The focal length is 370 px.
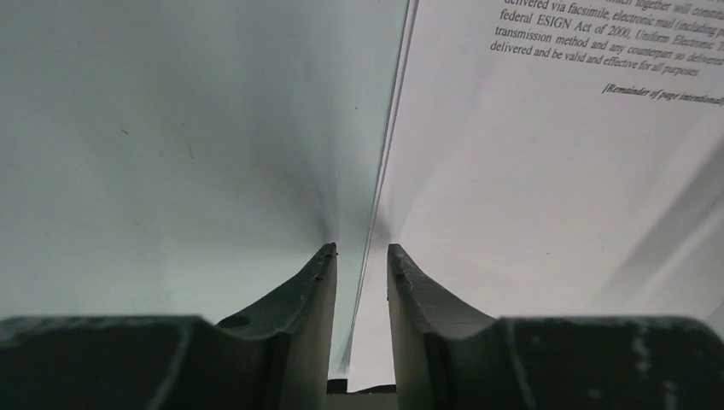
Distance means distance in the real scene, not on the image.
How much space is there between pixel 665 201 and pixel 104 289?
25.7 centimetres

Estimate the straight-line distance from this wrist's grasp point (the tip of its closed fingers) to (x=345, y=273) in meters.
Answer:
0.027

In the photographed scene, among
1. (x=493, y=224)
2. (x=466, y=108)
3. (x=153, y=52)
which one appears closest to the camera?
(x=153, y=52)

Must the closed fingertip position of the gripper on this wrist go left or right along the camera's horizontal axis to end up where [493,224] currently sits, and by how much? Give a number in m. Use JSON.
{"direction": "right", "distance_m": 0.062}

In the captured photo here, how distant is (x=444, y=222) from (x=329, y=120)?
6.9 cm

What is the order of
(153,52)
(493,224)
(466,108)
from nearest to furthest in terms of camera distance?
(153,52), (466,108), (493,224)

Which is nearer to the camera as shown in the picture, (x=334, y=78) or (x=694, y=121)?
(x=334, y=78)

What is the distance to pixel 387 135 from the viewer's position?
0.437ft

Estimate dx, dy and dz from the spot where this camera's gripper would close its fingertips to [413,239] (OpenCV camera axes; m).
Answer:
(0.025, -0.003, 0.015)

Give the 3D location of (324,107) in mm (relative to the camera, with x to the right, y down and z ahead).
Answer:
(-12, -32, 125)

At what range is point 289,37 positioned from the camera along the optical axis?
111 mm

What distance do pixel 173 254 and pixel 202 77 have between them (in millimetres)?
78

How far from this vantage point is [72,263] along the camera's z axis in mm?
152

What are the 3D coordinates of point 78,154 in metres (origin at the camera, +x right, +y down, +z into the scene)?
(-0.095, -0.016, 0.125)

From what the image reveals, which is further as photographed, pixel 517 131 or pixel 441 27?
pixel 517 131

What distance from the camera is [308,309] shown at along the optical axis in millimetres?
83

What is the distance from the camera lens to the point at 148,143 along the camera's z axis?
125 millimetres

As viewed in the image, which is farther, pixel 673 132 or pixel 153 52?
pixel 673 132

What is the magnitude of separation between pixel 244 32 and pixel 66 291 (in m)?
0.139

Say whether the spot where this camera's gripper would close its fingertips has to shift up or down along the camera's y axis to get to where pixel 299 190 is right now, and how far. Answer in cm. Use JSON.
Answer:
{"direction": "up", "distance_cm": 2.4}

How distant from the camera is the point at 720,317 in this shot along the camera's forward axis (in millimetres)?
231

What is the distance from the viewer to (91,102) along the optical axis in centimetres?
11.6

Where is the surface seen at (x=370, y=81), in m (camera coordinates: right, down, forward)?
(0.003, -0.040, 0.122)

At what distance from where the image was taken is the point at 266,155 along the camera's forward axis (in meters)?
0.133

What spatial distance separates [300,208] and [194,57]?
0.211 ft

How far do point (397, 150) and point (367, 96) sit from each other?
2.4 cm

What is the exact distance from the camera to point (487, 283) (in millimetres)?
187
